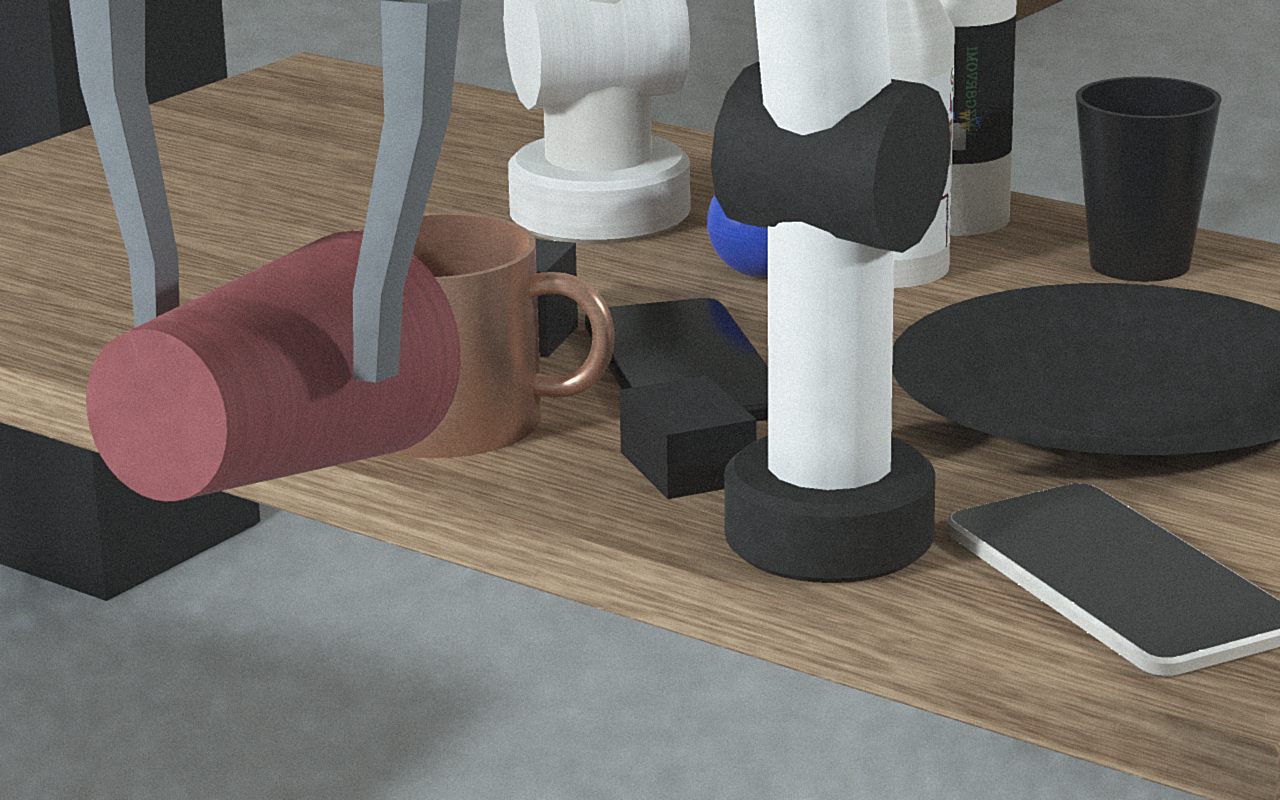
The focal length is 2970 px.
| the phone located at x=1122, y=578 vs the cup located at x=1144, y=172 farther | The cup |
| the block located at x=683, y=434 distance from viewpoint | 4.2 feet |
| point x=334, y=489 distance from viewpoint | 4.3 feet |
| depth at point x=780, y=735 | 8.6 feet |
